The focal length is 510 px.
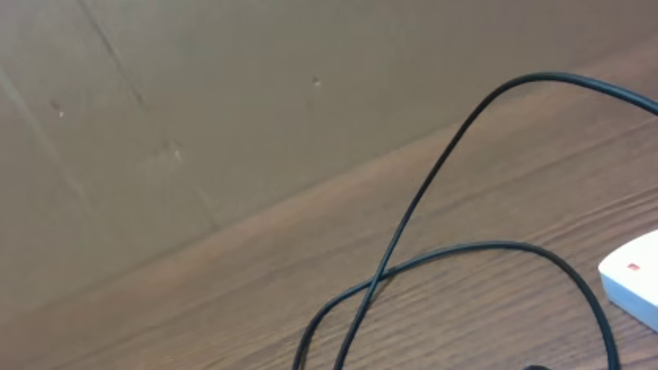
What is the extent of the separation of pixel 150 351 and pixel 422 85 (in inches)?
16.32

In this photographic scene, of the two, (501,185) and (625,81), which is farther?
(625,81)

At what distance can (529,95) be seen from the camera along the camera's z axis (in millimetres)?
598

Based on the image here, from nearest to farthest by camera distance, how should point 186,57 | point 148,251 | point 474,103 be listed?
point 186,57
point 474,103
point 148,251

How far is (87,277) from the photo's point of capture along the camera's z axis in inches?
26.66

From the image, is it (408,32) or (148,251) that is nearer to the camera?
(408,32)

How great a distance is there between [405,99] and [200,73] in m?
0.240

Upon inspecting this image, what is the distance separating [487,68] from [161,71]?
373 millimetres

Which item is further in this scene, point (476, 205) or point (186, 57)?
point (186, 57)

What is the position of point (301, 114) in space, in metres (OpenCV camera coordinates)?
(-0.034, -0.084, 0.611)

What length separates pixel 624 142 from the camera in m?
0.450

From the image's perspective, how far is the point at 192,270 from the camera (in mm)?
584

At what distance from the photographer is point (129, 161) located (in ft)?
2.030

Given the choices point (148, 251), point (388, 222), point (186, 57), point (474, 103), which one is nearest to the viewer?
point (388, 222)

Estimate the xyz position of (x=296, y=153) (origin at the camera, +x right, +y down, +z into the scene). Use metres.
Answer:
(-0.041, -0.038, 0.629)

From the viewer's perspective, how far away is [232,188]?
641 mm

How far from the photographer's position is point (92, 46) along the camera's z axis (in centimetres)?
56.5

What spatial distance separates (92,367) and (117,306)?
0.339 feet

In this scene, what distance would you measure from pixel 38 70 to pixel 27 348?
34.6cm

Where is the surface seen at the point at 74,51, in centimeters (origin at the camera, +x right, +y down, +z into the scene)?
(-29.4, -15.6, 56.5)

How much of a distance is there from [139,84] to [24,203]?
9.18 inches

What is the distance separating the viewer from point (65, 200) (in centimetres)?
63.3

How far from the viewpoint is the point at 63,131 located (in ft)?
1.966
